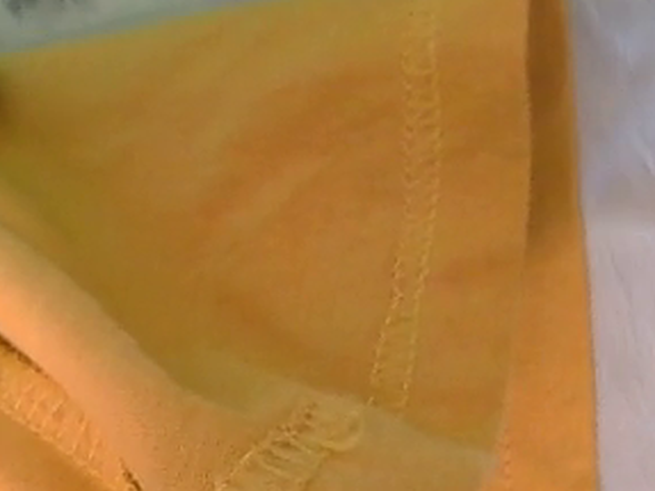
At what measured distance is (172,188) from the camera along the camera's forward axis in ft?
0.616

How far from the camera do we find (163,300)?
0.177m

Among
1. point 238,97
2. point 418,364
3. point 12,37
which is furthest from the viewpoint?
point 12,37

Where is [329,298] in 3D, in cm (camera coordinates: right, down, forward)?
(0.0, 1.0, 17.0)

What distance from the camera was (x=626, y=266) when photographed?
163mm

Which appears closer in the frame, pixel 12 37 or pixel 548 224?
pixel 548 224

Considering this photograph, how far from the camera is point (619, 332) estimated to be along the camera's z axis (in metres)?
0.163

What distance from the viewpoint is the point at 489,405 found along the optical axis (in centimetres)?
15.3

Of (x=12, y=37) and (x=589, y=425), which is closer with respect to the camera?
(x=589, y=425)

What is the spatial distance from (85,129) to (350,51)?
6.3 cm

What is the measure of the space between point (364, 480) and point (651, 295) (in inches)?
3.31

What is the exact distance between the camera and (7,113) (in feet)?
0.676

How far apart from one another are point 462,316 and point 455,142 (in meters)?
0.031

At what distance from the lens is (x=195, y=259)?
0.183 m

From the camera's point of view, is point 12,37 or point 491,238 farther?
point 12,37

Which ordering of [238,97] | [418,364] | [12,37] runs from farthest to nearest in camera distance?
1. [12,37]
2. [238,97]
3. [418,364]

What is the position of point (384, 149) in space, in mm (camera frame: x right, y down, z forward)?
(10, -18, 172)

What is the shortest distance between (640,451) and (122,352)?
9.2 centimetres

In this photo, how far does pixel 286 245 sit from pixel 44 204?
0.056 metres

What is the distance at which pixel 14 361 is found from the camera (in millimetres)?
159

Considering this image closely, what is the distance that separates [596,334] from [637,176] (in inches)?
1.11

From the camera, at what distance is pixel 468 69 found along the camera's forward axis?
16.6cm

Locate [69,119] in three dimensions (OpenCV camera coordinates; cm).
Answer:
(-5.8, -2.8, 20.0)
